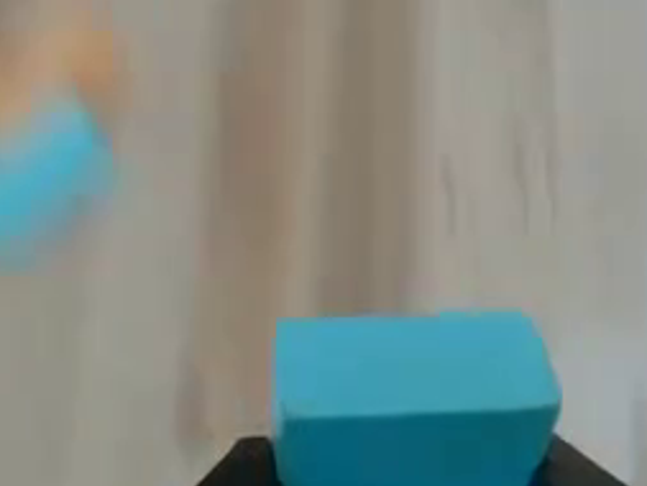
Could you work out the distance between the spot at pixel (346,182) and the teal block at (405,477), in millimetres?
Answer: 229 mm
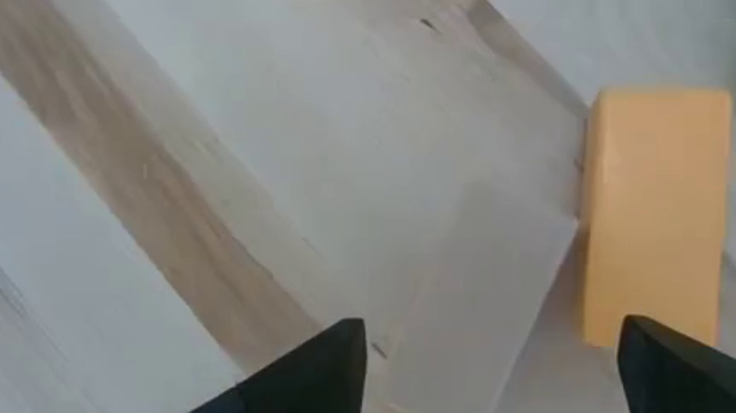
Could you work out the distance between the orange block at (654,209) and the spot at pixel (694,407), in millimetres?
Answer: 57 mm
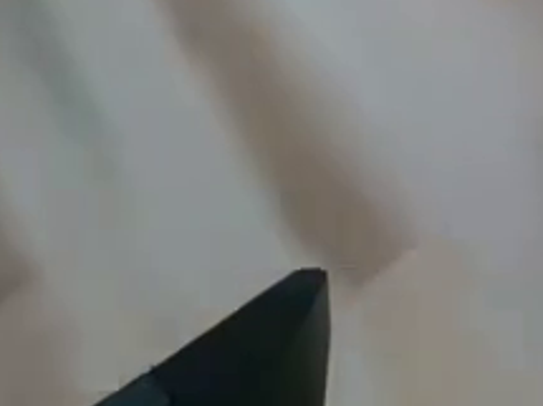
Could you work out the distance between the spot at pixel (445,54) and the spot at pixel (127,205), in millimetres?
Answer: 132 mm
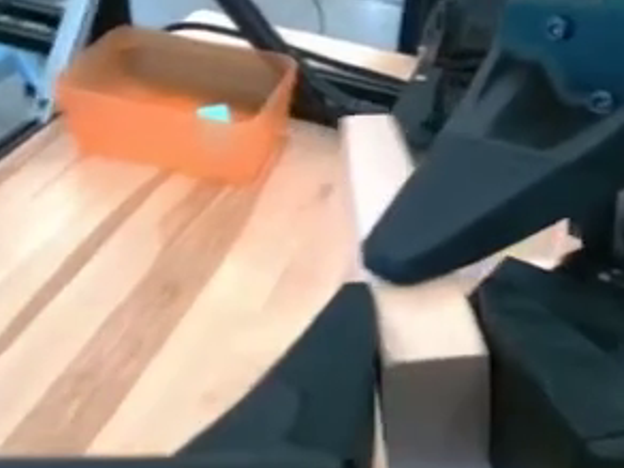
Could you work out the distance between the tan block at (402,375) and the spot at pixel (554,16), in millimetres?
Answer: 88 mm
